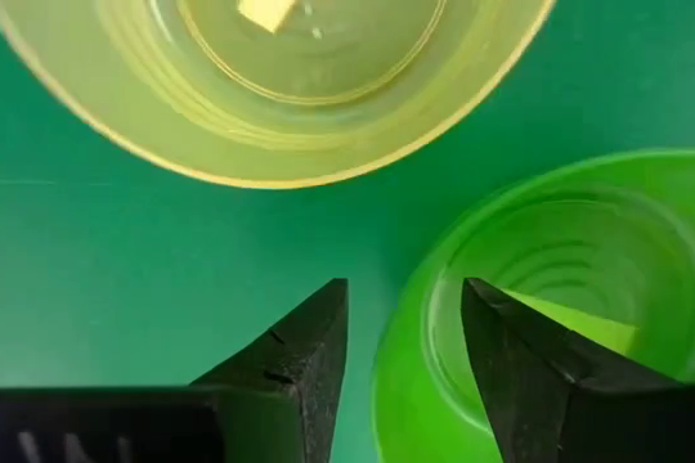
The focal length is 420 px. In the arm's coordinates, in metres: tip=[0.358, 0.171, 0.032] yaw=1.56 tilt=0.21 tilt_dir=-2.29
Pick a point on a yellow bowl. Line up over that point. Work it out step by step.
Yellow bowl: pixel (267, 94)
Where the gripper would land: (422, 269)
Error right in the image ≈ -0.049 m
Error up in the image ≈ 0.054 m
Image right, in the arm's axes = (cos(yaw), sin(yaw)) = (cos(1.56), sin(1.56)) = (0.011, 1.000)
Image up, in the arm's axes = (-sin(yaw), cos(yaw)) = (-1.000, 0.011)
Move = error right × image right + error up × image up = -0.049 × (0.011, 1.000) + 0.054 × (-1.000, 0.011) = (-0.055, -0.048) m
Goal = tip + move = (0.358, 0.171) + (-0.055, -0.048) = (0.303, 0.123) m
Length of the move = √((-0.055)² + (-0.048)²) = 0.073 m
Lined up already (within 0.02 m)? 0.073 ≥ 0.02, so no
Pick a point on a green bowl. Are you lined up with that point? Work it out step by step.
Green bowl: pixel (636, 239)
Where the gripper would land: (422, 269)
Error right in the image ≈ 0.065 m
Error up in the image ≈ 0.012 m
Image right, in the arm's axes = (cos(yaw), sin(yaw)) = (cos(1.56), sin(1.56)) = (0.011, 1.000)
Image up, in the arm's axes = (-sin(yaw), cos(yaw)) = (-1.000, 0.011)
Move = error right × image right + error up × image up = 0.065 × (0.011, 1.000) + 0.012 × (-1.000, 0.011) = (-0.011, 0.065) m
Goal = tip + move = (0.358, 0.171) + (-0.011, 0.065) = (0.347, 0.236) m
Length of the move = √((-0.011)² + 0.065²) = 0.066 m
Lined up (within 0.02 m)? 0.066 ≥ 0.02, so no
